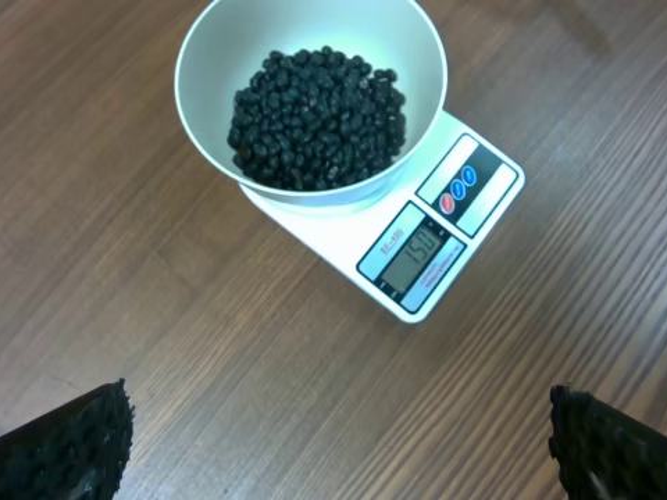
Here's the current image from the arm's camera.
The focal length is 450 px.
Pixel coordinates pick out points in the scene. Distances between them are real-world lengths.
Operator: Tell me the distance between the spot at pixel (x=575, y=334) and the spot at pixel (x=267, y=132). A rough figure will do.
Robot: 11 inches
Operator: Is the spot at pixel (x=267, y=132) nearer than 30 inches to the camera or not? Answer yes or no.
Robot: yes
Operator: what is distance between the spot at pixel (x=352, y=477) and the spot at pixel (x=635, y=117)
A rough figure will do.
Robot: 15 inches
